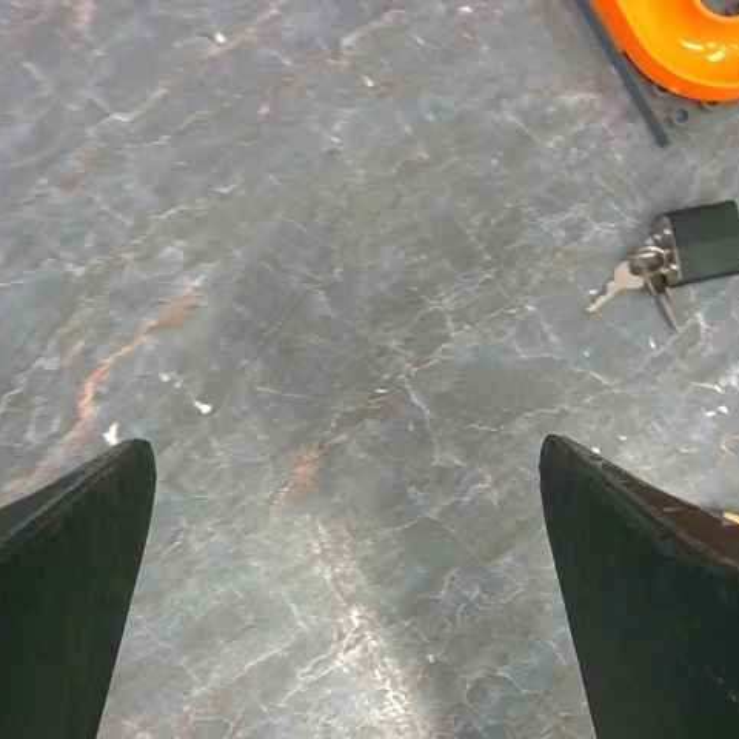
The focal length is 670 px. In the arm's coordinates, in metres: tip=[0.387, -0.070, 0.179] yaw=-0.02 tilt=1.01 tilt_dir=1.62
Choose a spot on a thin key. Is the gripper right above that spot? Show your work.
Thin key: at (627, 280)
Going straight down, the gripper lands at: (385, 453)
Offset right in the picture ≈ 0.113 m
Offset up in the picture ≈ 0.079 m
Picture right, in the arm's axes = (cos(yaw), sin(yaw)) = (cos(-0.02), sin(-0.02)) = (1.000, -0.020)
Picture up, in the arm's axes = (-sin(yaw), cos(yaw)) = (0.020, 1.000)
Move = offset right × picture right + offset up × picture up = 0.113 × (1.000, -0.020) + 0.079 × (0.020, 1.000) = (0.115, 0.077) m
Target = tip + move = (0.387, -0.070) + (0.115, 0.077) = (0.502, 0.007) m
Distance to move = √(0.115² + 0.077²) = 0.138 m
Lined up (within 0.02 m)? 0.138 ≥ 0.02, so no
